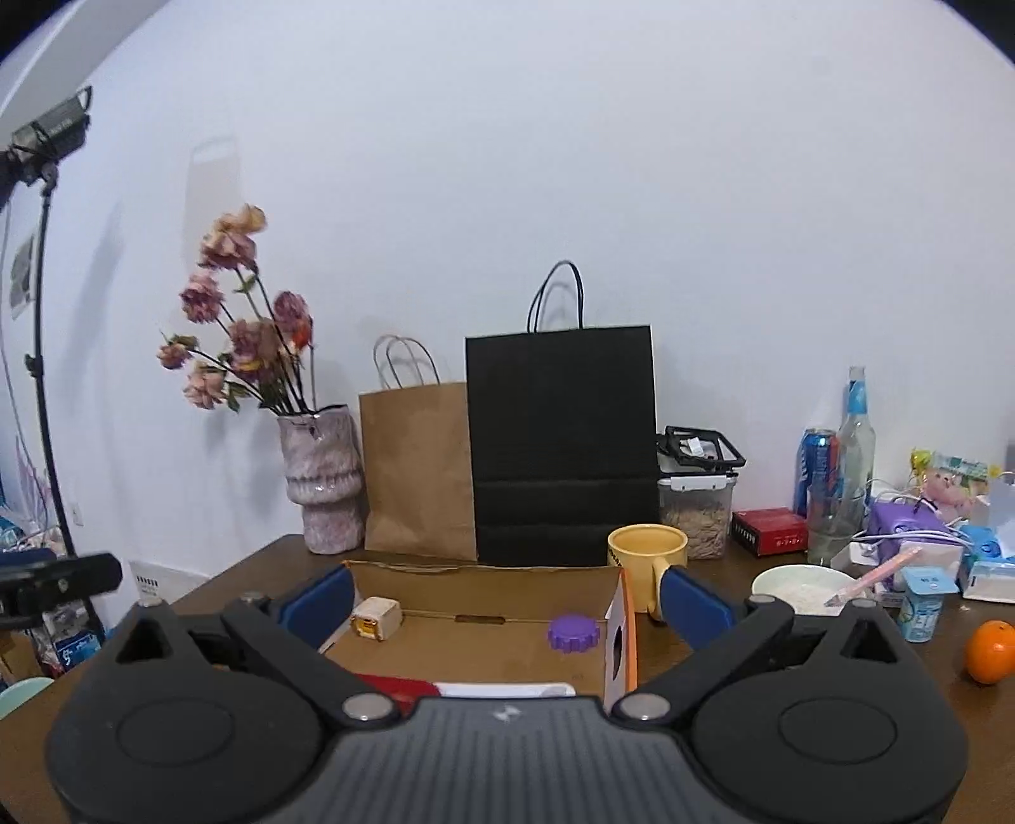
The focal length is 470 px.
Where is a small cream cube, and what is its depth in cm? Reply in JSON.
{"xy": [376, 620], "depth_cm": 47.8}
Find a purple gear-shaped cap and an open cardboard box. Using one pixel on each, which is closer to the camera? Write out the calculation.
Purple gear-shaped cap: at (573, 631), depth ≈ 45.5 cm
Open cardboard box: at (483, 587), depth ≈ 51.5 cm
Depths: 45.5 < 51.5
Closer: purple gear-shaped cap
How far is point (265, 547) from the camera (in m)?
0.779
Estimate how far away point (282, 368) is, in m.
0.661
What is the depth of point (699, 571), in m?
0.589
